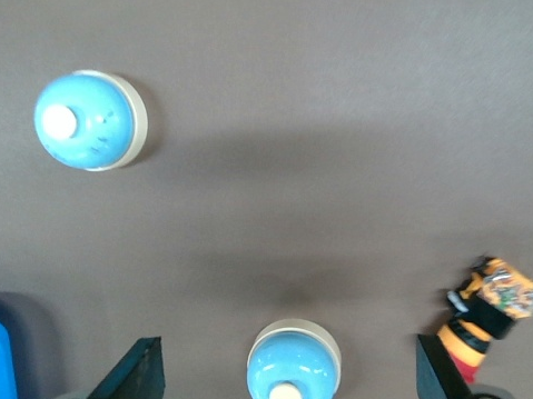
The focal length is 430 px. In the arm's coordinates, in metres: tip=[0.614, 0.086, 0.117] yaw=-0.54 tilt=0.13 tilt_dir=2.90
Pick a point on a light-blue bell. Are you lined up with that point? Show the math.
Light-blue bell: at (294, 359)
Spot straight below the gripper: (322, 248)
Gap right in the image ≈ -0.015 m
Gap up in the image ≈ -0.063 m
Image right, in the arm's axes = (cos(yaw), sin(yaw)) = (cos(-0.54), sin(-0.54)) = (0.858, -0.514)
Image up, in the arm's axes = (-sin(yaw), cos(yaw)) = (0.514, 0.858)
Move = gap right * image right + gap up * image up = -0.015 * (0.858, -0.514) + (-0.063) * (0.514, 0.858) = (-0.045, -0.046) m
Goal = tip + move = (0.614, 0.086) + (-0.045, -0.046) = (0.569, 0.040) m
Distance to move = sqrt((-0.045)^2 + (-0.046)^2) = 0.064 m
Lined up (within 0.02 m)? 0.064 >= 0.02, so no
